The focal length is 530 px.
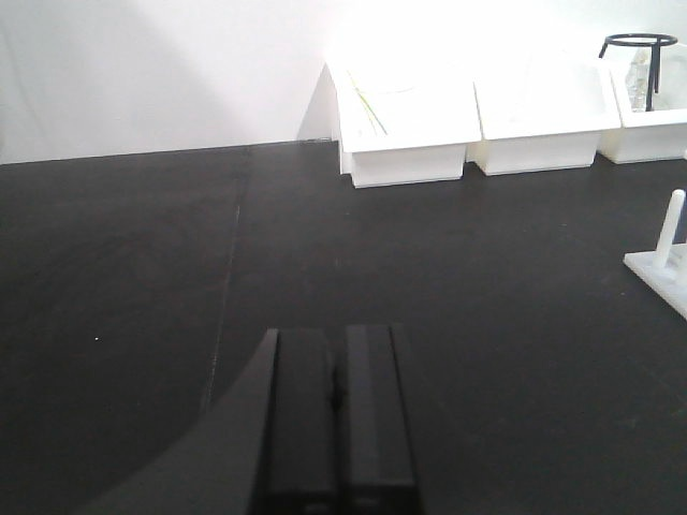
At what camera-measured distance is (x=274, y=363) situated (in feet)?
0.325

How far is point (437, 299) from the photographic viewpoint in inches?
16.61

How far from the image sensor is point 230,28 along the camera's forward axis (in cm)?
73.4

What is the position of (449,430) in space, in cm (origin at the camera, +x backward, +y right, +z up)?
(-7.9, 1.8, -2.9)

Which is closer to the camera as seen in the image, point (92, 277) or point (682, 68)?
point (92, 277)

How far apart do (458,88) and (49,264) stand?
1.548ft

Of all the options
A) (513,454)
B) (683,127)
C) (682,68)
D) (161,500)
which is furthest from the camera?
(682,68)

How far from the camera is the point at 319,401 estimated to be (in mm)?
89

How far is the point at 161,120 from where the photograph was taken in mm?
784

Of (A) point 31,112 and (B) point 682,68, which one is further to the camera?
(A) point 31,112

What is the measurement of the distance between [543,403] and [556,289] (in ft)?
0.426

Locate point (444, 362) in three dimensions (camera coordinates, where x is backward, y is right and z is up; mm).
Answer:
(-359, 77, -87)

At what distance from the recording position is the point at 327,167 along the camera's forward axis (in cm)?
69.8

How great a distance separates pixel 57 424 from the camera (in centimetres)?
33.2

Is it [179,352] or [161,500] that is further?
[179,352]

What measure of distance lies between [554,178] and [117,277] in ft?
1.590

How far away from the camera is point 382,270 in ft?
1.525

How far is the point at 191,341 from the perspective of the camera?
39.6 centimetres

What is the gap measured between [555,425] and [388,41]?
596mm

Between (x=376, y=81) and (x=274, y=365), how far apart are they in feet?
1.945

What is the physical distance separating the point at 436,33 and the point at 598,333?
0.525 m

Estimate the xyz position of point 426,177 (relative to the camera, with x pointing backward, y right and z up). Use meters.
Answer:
(-0.628, 0.114, 0.068)

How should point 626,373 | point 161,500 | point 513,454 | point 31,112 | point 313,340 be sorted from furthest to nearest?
point 31,112
point 626,373
point 513,454
point 313,340
point 161,500
